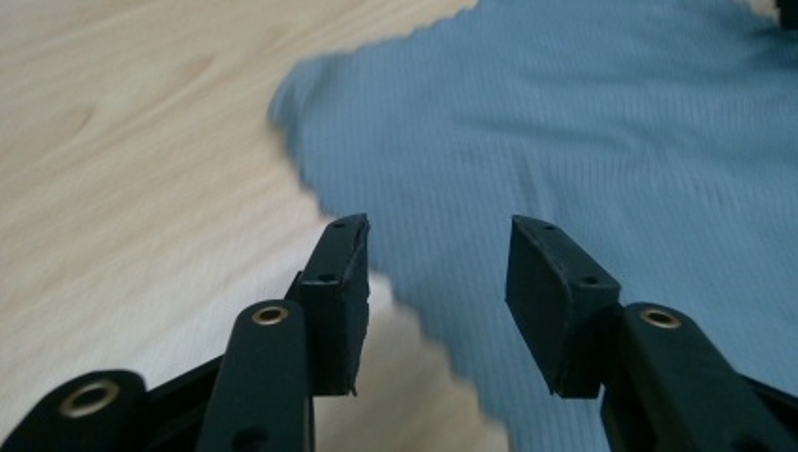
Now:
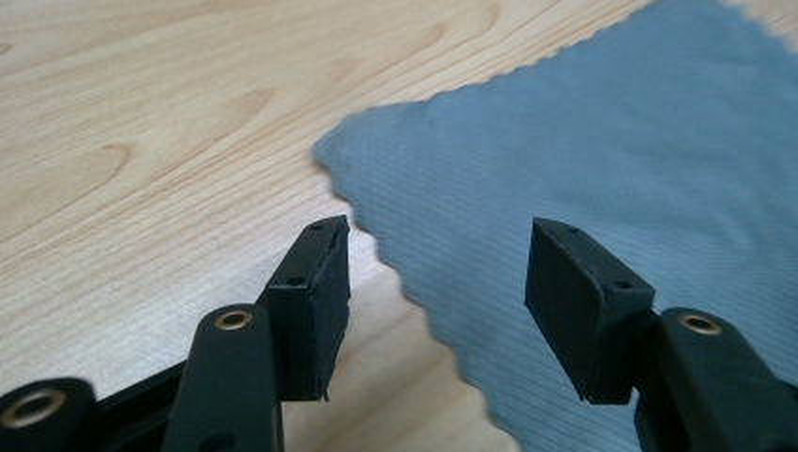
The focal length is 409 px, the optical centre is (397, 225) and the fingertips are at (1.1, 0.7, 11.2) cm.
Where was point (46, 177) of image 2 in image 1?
[24, 139]
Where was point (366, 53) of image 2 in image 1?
[296, 19]
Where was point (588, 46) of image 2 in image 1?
out of view
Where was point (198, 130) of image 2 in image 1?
[148, 94]
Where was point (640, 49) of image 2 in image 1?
out of view
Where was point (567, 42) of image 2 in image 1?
out of view
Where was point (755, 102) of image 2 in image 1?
[663, 32]
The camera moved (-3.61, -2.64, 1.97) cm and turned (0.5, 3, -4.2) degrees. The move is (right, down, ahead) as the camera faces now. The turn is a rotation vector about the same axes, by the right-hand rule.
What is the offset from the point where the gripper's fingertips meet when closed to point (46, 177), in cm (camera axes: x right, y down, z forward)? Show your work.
Same point in image 1: (24, 139)
Lens distortion: small
Corrected for the turn = (24, 139) rotated by (-0.5, -3, 4.2) degrees = (-9, 109)
Parallax in y = 109 - 177 = -68 px
Pixels from centre = 109 - 225 = -116 px
Depth = (focal length × move down - pixels from centre × move ahead) / parallax = (409 × (-2.64) - (-116) × 1.97) / (-68) = (-1079.76 - (-228.52)) / (-68) = -851.24 / (-68) = 12.5 cm
Right of the camera ≈ -10.9 cm
Down from the camera ≈ -1.5 cm
From the fingertips = (right, down, depth) - fingertips = (-10.9, -1.5, 12.5) - (1.1, 0.7, 11.2) = (-12.0, -2.2, 1.3) cm
Between the fingers? no
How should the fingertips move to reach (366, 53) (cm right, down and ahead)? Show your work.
Same point in image 1: (296, 19)
Lens distortion: small
Corrected for the turn = (296, 19) rotated by (-0.5, -3, 4.2) degrees = (289, 13)
Parallax in x = 289 - 366 = -77 px
Pixels from centre = 289 - 397 = -108 px
Depth = (focal length × move right - pixels from centre × move ahead) / parallax = (409 × (-3.61) - (-108) × 1.97) / (-77) = (-1476.49 - (-212.76)) / (-77) = -1263.73 / (-77) = 16.4 cm
Right of the camera = (x - centre x) × depth / focal length = (366 - 397) × 16.4 / 409 = -1.2 cm
Down from the camera = (y - centre y) × depth / focal length = (53 - 225) × 16.4 / 409 = -6.9 cm
From the fingertips = (right, down, depth) - fingertips = (-1.2, -6.9, 16.4) - (1.1, 0.7, 11.2) = (-2.3, -7.6, 5.2) cm
Between the fingers? no
